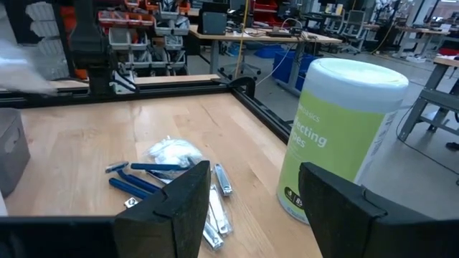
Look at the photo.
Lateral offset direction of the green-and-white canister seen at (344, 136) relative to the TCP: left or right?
That's right.
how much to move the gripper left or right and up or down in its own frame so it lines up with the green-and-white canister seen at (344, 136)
Move 4.4 inches right and 1.5 inches down.
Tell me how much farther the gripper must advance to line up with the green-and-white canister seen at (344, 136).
It's 5.3 inches.
